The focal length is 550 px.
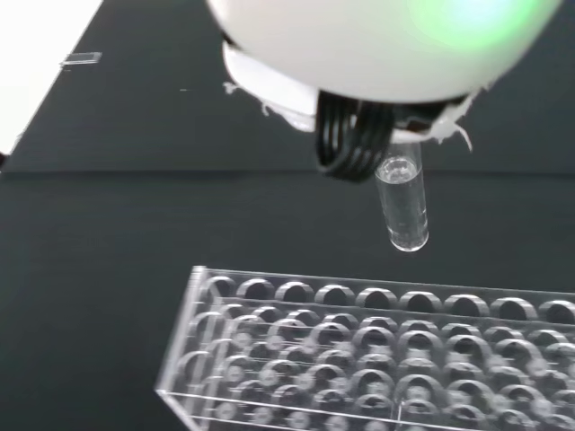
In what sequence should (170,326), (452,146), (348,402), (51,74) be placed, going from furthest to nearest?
(51,74) > (452,146) > (170,326) > (348,402)

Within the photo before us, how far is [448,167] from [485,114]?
0.238 feet

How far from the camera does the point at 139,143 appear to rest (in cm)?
52.9

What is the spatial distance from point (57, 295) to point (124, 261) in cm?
5.5

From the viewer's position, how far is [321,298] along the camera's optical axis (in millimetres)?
392

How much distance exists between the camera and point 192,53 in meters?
0.61

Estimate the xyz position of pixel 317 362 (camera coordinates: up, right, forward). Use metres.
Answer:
(-0.097, 0.018, 0.365)

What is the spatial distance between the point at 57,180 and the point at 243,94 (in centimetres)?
19.5

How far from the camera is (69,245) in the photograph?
46.0 centimetres

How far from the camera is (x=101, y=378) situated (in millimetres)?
381

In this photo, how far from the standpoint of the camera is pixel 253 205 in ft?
1.51

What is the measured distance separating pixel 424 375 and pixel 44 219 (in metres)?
0.34

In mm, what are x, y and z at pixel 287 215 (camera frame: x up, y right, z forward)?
(0, -2, 448)

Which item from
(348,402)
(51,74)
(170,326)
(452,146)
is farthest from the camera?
(51,74)

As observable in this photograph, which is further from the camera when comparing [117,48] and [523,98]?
[117,48]

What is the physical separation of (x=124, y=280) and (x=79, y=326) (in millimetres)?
46

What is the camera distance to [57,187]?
507 mm

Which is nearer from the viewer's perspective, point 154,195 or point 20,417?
point 20,417

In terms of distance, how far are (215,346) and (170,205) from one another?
0.484 feet

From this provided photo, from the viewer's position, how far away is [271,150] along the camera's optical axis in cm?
49.8

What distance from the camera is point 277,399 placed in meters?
0.35

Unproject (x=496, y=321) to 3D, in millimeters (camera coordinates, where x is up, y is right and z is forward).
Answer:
(-69, 136, 364)

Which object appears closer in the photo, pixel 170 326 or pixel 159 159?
pixel 170 326
